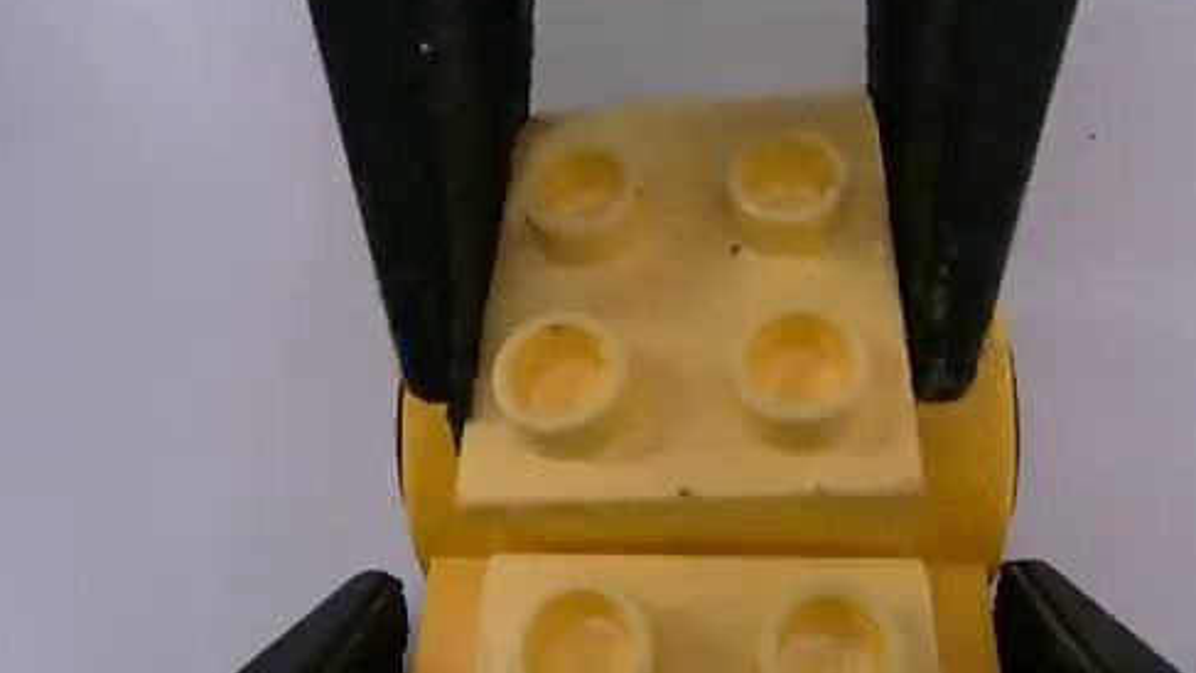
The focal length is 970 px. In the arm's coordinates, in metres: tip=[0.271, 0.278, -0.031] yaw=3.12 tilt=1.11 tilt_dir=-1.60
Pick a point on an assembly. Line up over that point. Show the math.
Assembly: pixel (691, 519)
Where the gripper would land: (712, 624)
Error right in the picture ≈ -0.002 m
Error up in the picture ≈ -0.003 m
Picture right, in the arm's axes = (cos(yaw), sin(yaw)) = (cos(3.12), sin(3.12)) = (-1.000, 0.022)
Picture up, in the arm's axes = (-sin(yaw), cos(yaw)) = (-0.022, -1.000)
Move = error right · picture right + error up · picture up = -0.002 · (-1.000, 0.022) + (-0.003) · (-0.022, -1.000) = (0.002, 0.003) m
Goal = tip + move = (0.271, 0.278) + (0.002, 0.003) = (0.273, 0.281) m
Length of the move = √(0.002² + 0.003²) = 0.004 m
Lined up already (within 0.02 m)? 0.004 < 0.02, so yes
